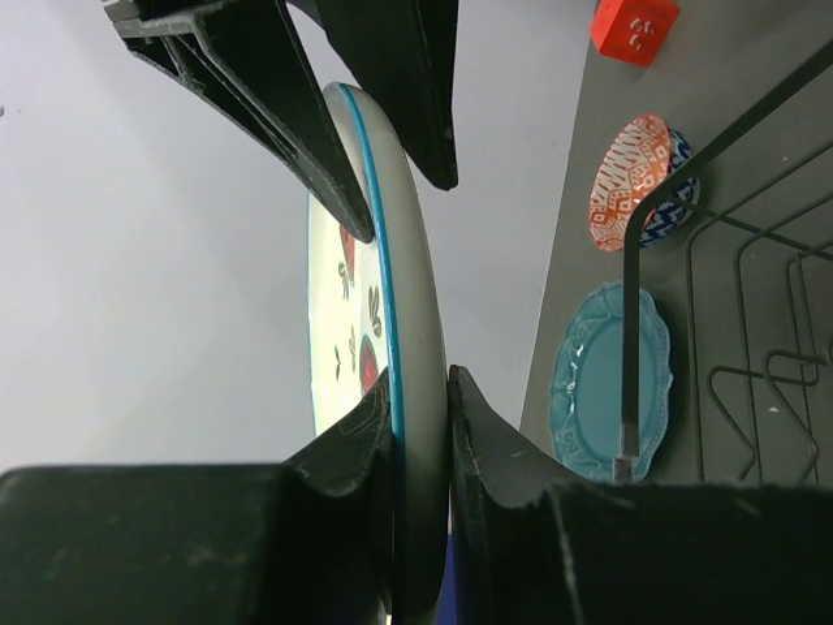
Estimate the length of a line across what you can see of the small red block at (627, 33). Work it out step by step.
Physical size ≈ 7.7 cm
Endpoints: (591, 33), (668, 33)
Apparent size = 668 - 591 = 77 px
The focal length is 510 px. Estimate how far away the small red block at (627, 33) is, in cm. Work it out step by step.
Depth = focal length * physical size / apparent size = 510 * 7.7 / 77 = 51.0 cm
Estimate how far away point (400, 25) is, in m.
0.155
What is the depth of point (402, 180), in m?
0.116
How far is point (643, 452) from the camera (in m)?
0.400
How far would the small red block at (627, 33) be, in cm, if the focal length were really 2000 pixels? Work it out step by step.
Depth = focal length * physical size / apparent size = 2000 * 7.7 / 77 = 200.0 cm
